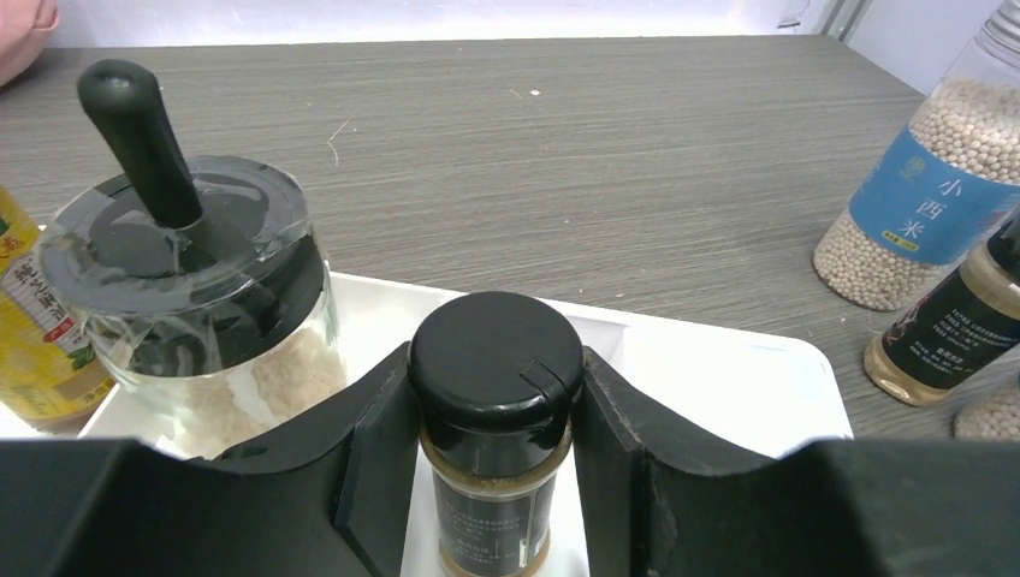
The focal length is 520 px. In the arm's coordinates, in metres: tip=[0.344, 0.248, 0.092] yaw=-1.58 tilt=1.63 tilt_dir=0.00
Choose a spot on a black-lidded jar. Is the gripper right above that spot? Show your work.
Black-lidded jar: pixel (493, 355)
Spot straight below the gripper: (493, 358)
Error right in the image ≈ -0.001 m
Error up in the image ≈ -0.019 m
Image right, in the arm's axes = (cos(yaw), sin(yaw)) = (cos(-1.58), sin(-1.58)) = (-0.009, -1.000)
Image up, in the arm's axes = (-sin(yaw), cos(yaw)) = (1.000, -0.009)
Move = error right × image right + error up × image up = -0.001 × (-0.009, -1.000) + (-0.019) × (1.000, -0.009) = (-0.019, 0.001) m
New position = tip + move = (0.344, 0.248) + (-0.019, 0.001) = (0.325, 0.249) m
Length of the move = √((-0.019)² + 0.001²) = 0.019 m
Lined up (within 0.02 m)? 0.019 < 0.02, so yes
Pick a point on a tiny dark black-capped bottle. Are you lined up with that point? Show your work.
Tiny dark black-capped bottle: pixel (954, 333)
Spot straight below the gripper: (493, 358)
Error right in the image ≈ 0.202 m
Error up in the image ≈ 0.051 m
Image right, in the arm's axes = (cos(yaw), sin(yaw)) = (cos(-1.58), sin(-1.58)) = (-0.009, -1.000)
Image up, in the arm's axes = (-sin(yaw), cos(yaw)) = (1.000, -0.009)
Move = error right × image right + error up × image up = 0.202 × (-0.009, -1.000) + 0.051 × (1.000, -0.009) = (0.049, -0.202) m
New position = tip + move = (0.344, 0.248) + (0.049, -0.202) = (0.393, 0.046) m
Length of the move = √(0.049² + (-0.202)²) = 0.208 m
Lined up (within 0.02 m)? 0.208 ≥ 0.02, so no
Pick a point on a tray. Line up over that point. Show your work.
Tray: pixel (745, 381)
Spot straight below the gripper: (493, 358)
Error right in the image ≈ 0.119 m
Error up in the image ≈ 0.044 m (as if seen from straight overhead; perspective puts the point's pixel below the landing spot)
Image right, in the arm's axes = (cos(yaw), sin(yaw)) = (cos(-1.58), sin(-1.58)) = (-0.009, -1.000)
Image up, in the arm's axes = (-sin(yaw), cos(yaw)) = (1.000, -0.009)
Move = error right × image right + error up × image up = 0.119 × (-0.009, -1.000) + 0.044 × (1.000, -0.009) = (0.043, -0.119) m
New position = tip + move = (0.344, 0.248) + (0.043, -0.119) = (0.387, 0.129) m
Length of the move = √(0.043² + (-0.119)²) = 0.127 m
Lined up before moving (within 0.02 m)? 0.127 ≥ 0.02, so no
